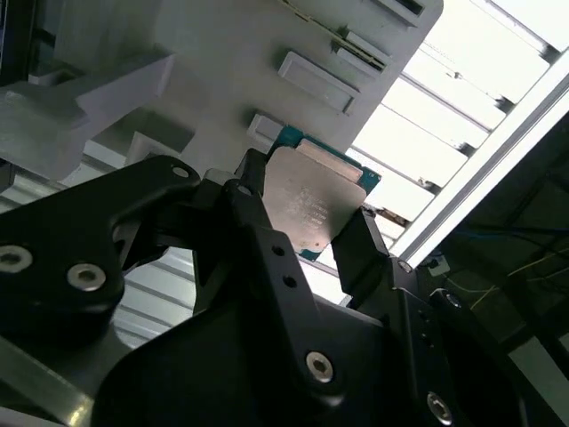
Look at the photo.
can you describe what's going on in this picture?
a black robotic gripper is holding a small computer chip with a silver metal top and a green edge. behind it there's a grey plastic piece with raised ridges, and bright white slats with dark gaps between them. a few loose wires show in the dim area on the right.
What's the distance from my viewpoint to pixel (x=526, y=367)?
150.3 cm
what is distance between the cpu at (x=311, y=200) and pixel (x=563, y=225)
144.2 cm
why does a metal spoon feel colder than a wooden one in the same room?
metal conducts heat away from your hand faster than wood does, so it feels colder even at the same temperature.
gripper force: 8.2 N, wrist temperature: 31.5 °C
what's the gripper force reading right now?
the gripper force is 8.2 N.
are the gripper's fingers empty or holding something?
holding something
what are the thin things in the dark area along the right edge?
wires or cables
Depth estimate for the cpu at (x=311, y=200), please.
14.4 cm
